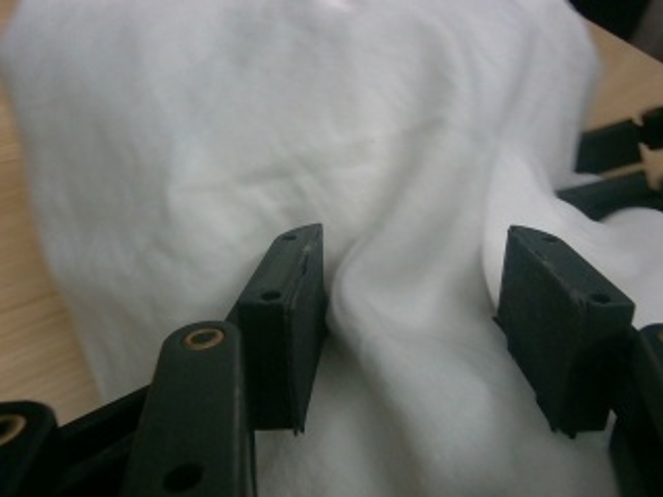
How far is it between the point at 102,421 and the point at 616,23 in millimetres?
1399

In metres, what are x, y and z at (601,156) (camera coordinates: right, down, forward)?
(0.139, -0.047, 0.218)

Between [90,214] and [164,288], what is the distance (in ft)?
0.128

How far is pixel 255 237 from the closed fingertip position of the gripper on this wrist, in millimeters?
41

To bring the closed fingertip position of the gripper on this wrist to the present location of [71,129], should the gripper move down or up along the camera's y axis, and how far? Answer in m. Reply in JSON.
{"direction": "up", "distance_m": 0.037}

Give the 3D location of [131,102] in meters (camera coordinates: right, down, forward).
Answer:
(-0.056, -0.041, 0.132)

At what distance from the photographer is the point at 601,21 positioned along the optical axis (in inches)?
43.48

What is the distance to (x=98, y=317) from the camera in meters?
0.126

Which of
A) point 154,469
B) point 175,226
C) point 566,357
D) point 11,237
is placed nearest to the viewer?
point 154,469

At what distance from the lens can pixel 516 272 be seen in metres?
0.093

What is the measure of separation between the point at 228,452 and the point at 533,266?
65 millimetres

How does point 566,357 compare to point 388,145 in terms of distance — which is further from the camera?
point 388,145

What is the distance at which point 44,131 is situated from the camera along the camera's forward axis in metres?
0.143

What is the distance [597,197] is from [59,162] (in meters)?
0.195

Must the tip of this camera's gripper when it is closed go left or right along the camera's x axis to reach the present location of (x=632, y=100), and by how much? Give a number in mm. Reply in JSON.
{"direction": "right", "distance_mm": 208}

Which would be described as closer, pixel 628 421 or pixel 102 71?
pixel 628 421

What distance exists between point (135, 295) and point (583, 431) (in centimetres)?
10.4

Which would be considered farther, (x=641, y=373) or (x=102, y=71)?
(x=102, y=71)

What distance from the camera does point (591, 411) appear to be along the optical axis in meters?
0.074

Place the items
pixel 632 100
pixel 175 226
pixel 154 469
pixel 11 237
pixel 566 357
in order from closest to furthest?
pixel 154 469 < pixel 566 357 < pixel 175 226 < pixel 11 237 < pixel 632 100

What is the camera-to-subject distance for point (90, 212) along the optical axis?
0.133m

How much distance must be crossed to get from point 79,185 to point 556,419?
0.136m

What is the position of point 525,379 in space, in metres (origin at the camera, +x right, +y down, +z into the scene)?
(0.040, 0.027, 0.089)

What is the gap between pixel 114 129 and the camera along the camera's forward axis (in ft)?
0.430

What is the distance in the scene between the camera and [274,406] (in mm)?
82

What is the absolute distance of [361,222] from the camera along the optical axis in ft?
0.405

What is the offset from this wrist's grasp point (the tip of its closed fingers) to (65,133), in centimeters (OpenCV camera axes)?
(-9.8, -3.6, 2.9)
